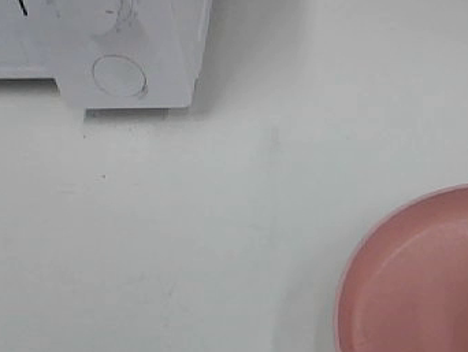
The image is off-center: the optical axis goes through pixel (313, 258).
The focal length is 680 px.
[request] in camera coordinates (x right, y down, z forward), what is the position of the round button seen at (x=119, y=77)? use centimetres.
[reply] [-13.4, -12.4, 47.5]
